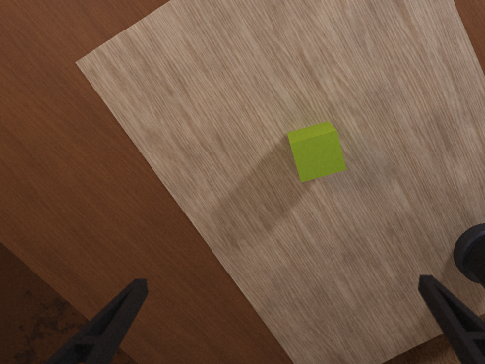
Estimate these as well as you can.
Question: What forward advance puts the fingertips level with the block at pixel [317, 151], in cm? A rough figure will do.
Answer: 27cm

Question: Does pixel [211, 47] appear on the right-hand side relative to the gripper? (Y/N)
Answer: N

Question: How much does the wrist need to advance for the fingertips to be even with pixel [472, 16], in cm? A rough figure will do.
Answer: 34cm

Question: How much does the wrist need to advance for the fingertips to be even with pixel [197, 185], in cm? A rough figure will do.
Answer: 32cm

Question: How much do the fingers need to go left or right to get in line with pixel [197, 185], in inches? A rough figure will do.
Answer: 4in to the left

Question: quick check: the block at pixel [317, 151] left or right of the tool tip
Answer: right

